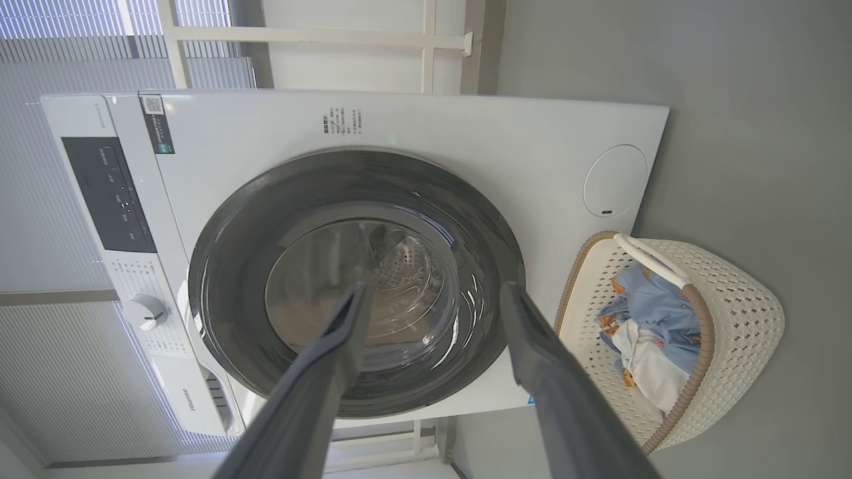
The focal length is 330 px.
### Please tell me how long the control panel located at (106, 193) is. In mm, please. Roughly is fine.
142 mm.

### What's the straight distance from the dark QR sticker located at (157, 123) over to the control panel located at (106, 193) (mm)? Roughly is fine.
114 mm.

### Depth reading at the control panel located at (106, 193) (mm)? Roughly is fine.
381 mm.

